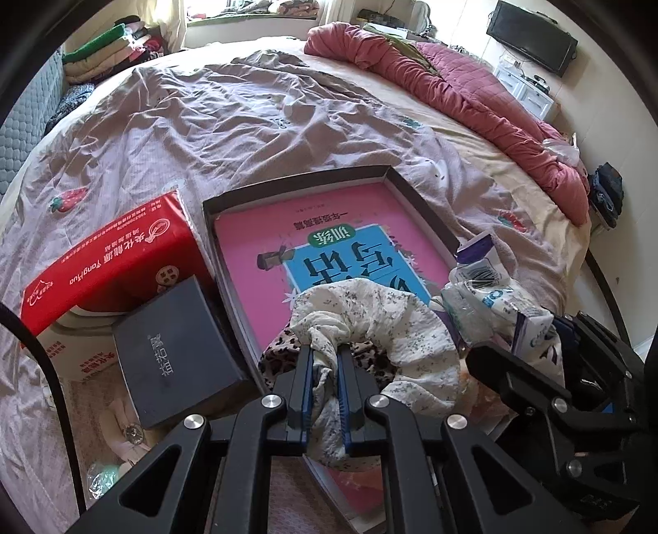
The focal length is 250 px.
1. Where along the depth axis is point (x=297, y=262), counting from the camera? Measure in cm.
22
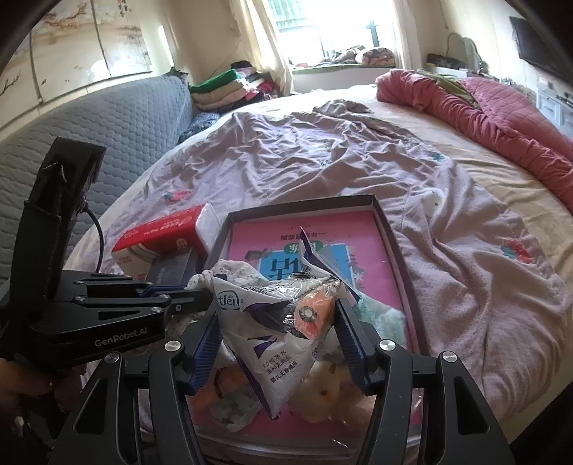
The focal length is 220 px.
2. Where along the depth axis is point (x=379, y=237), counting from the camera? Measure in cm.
27
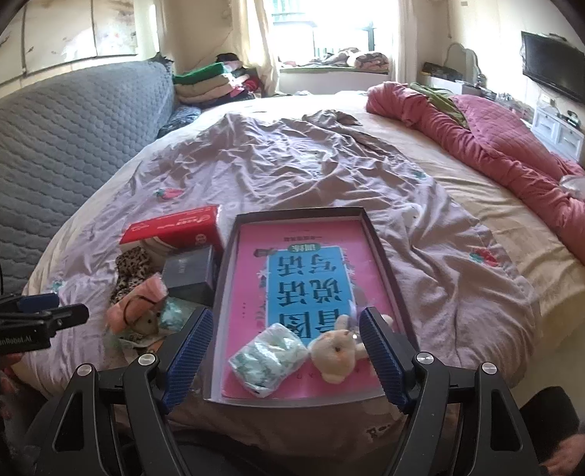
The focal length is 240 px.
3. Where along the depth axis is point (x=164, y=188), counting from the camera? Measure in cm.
59
